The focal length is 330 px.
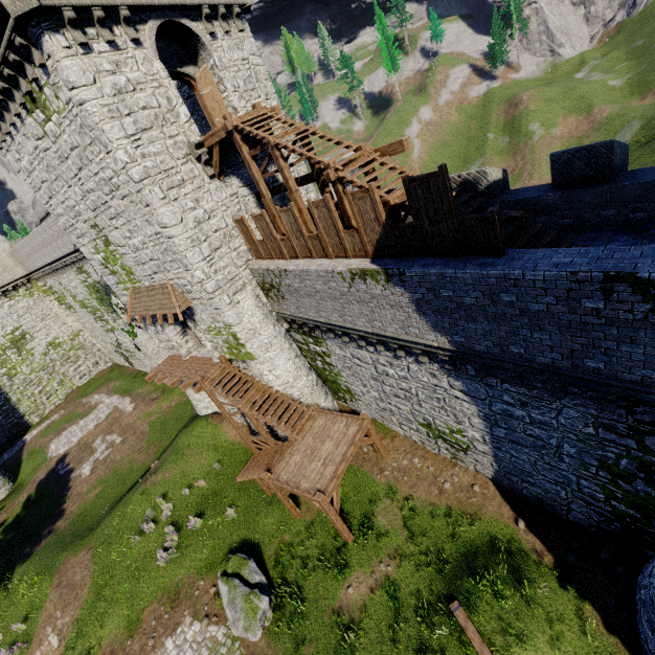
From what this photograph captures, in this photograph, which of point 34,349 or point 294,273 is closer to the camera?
point 294,273

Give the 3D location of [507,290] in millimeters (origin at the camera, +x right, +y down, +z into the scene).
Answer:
(3901, -801, 7229)

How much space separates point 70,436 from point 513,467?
36.1 meters

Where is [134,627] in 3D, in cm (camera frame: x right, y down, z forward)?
(-860, 1336, 1490)

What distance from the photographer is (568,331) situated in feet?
22.4

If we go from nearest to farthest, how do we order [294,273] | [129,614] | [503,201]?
[503,201] → [294,273] → [129,614]

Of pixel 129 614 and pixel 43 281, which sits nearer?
pixel 129 614

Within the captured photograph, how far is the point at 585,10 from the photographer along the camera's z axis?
6146cm

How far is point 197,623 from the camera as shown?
551 inches

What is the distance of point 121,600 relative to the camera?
1561 cm

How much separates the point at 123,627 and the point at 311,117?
85092 millimetres

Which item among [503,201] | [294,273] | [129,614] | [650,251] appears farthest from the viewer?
[129,614]

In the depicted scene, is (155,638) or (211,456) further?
(211,456)

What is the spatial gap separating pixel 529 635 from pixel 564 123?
64.0 m

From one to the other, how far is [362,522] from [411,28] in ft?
319

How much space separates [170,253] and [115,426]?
903 inches

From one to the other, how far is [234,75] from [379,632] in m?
23.5

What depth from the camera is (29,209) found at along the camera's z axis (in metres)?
65.2

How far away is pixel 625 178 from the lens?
817 cm

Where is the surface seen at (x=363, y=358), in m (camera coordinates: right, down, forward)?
(1.59, 1.37, 14.78)

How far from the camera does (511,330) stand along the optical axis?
25.6ft

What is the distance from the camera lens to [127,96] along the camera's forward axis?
12152mm

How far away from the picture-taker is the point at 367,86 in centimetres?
7885
